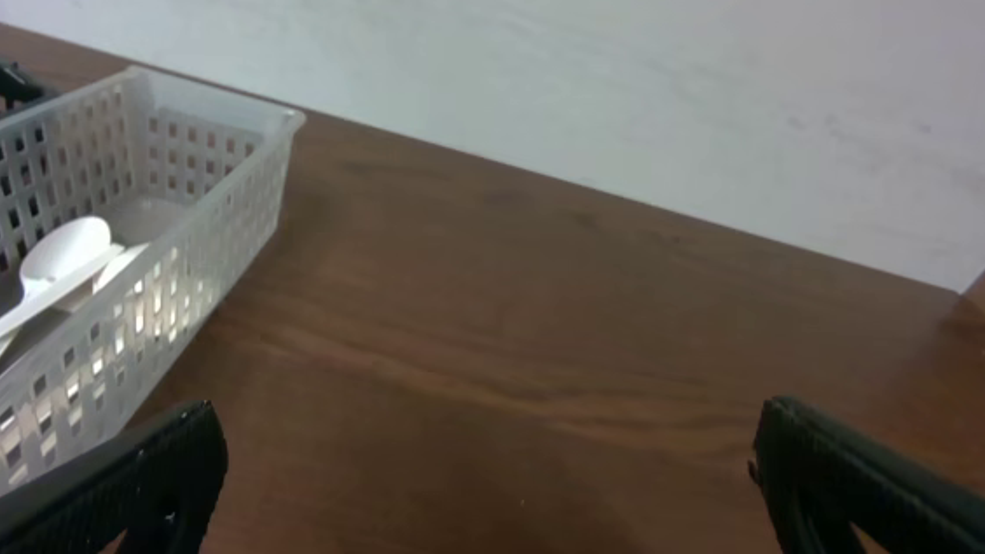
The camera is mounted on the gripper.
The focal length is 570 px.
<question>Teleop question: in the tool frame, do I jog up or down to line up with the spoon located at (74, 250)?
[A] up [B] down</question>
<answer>B</answer>
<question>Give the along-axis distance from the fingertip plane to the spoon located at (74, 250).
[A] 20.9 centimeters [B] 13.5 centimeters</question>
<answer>A</answer>
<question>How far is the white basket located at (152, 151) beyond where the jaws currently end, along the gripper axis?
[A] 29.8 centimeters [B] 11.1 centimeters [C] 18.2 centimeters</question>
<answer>A</answer>
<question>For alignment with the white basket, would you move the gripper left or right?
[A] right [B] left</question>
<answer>B</answer>
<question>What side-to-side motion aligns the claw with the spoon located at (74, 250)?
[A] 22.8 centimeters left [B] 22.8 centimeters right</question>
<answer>A</answer>
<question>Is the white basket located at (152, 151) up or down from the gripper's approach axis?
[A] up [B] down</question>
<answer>B</answer>
